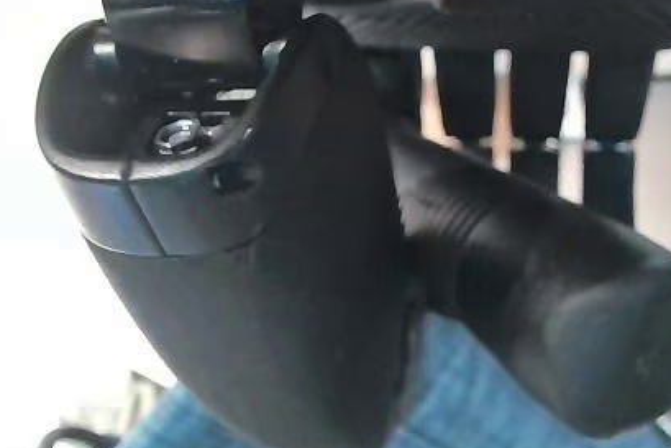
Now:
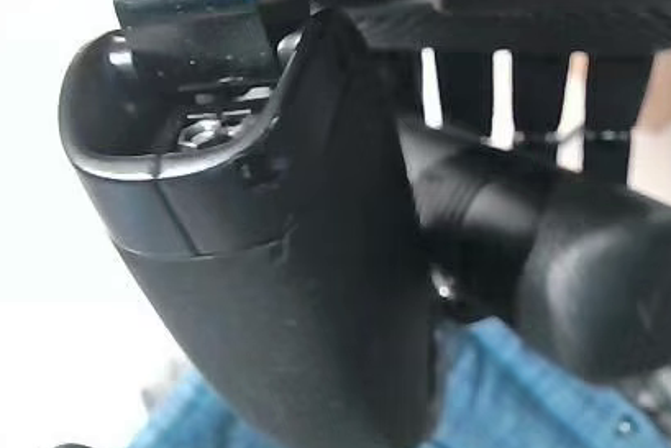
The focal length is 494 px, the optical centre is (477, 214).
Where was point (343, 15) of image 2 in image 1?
on the gripper
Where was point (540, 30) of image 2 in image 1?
on the gripper
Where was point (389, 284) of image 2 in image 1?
on the gripper
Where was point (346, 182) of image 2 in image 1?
on the gripper
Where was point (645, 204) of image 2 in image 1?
on the gripper
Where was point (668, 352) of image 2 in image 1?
on the gripper
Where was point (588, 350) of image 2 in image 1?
on the gripper
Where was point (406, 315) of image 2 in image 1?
on the gripper
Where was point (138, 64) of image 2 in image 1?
on the gripper
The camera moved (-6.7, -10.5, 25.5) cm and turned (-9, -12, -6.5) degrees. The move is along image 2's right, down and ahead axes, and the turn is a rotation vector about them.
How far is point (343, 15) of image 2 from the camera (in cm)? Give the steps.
Match in image 1: it moves with the camera, so can't triangulate
Estimated depth ≈ 6.6 cm
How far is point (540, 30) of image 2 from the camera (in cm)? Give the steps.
Match in image 1: it moves with the camera, so can't triangulate
Estimated depth ≈ 8.2 cm
